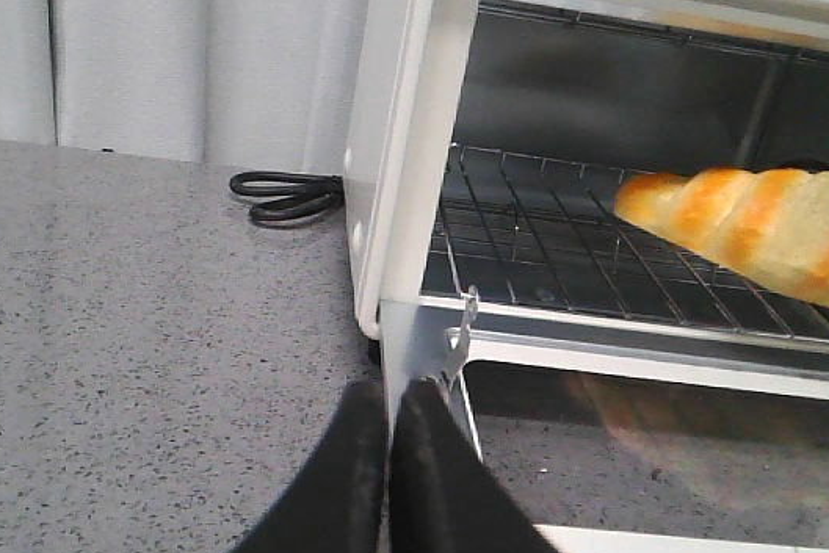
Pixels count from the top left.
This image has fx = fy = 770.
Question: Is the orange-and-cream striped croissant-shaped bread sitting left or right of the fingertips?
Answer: right

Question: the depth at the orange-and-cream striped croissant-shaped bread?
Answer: ~32.9 centimetres

